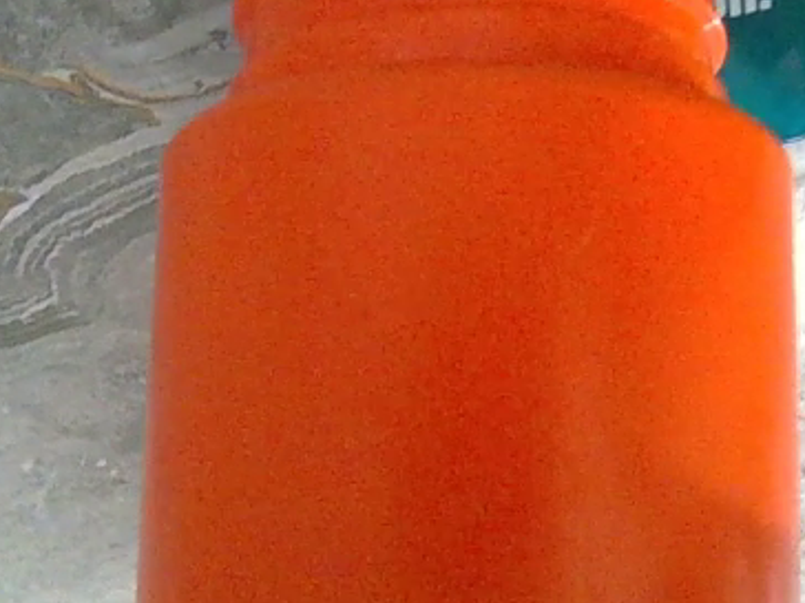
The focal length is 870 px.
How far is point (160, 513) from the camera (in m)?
0.063
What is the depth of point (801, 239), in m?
0.138
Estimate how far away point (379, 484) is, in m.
0.055
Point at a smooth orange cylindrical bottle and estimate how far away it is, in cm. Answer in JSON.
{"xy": [469, 564], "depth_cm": 5.4}
